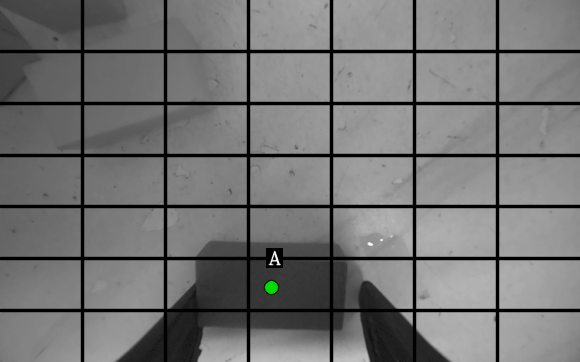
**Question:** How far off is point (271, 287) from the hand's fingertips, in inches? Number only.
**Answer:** 0.6

